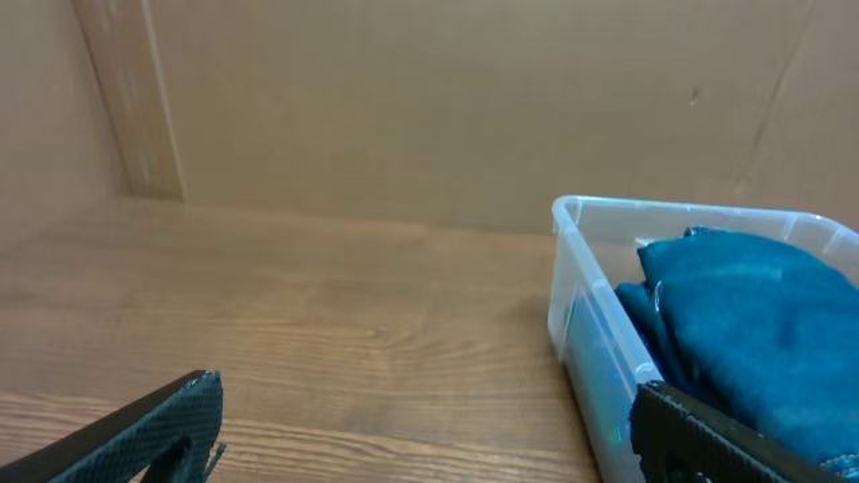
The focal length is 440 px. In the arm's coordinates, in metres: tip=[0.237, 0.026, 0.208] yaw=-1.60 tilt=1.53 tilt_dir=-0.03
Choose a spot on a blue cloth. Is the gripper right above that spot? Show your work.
Blue cloth: pixel (744, 309)
Spot straight below the gripper: below the image
Error right in the image ≈ 0.237 m
Error up in the image ≈ 0.187 m
Image right, in the arm's axes = (cos(yaw), sin(yaw)) = (cos(-1.60), sin(-1.60)) = (-0.029, -1.000)
Image up, in the arm's axes = (-sin(yaw), cos(yaw)) = (1.000, -0.029)
Move = error right × image right + error up × image up = 0.237 × (-0.029, -1.000) + 0.187 × (1.000, -0.029) = (0.180, -0.242) m
Target = tip + move = (0.237, 0.026) + (0.180, -0.242) = (0.417, -0.216) m
Distance to move = √(0.180² + (-0.242)²) = 0.302 m
Lined up (within 0.02 m)? 0.302 ≥ 0.02, so no
